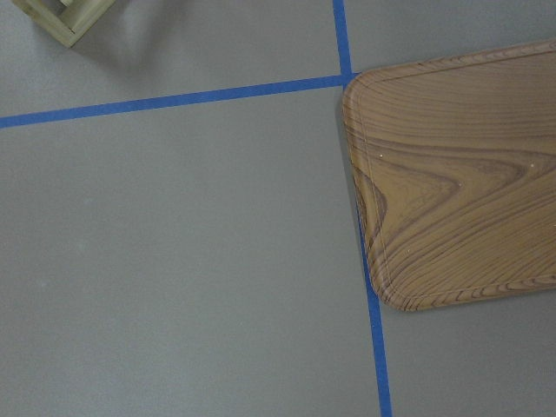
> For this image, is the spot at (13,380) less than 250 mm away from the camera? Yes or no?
no
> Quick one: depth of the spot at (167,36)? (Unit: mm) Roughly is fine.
roughly 373 mm
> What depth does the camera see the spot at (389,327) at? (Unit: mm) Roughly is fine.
roughly 359 mm
